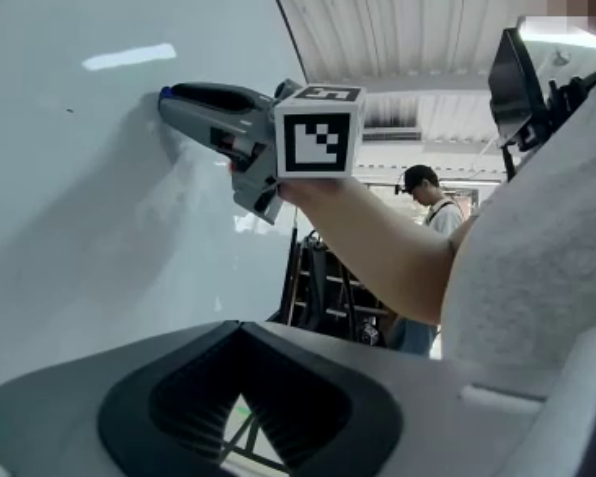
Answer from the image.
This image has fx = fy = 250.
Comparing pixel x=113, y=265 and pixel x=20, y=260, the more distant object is pixel x=113, y=265.
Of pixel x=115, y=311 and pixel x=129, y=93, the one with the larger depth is pixel x=115, y=311.
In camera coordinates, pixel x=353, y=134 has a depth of 17.7 cm.
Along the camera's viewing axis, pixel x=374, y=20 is 170.1 cm out.
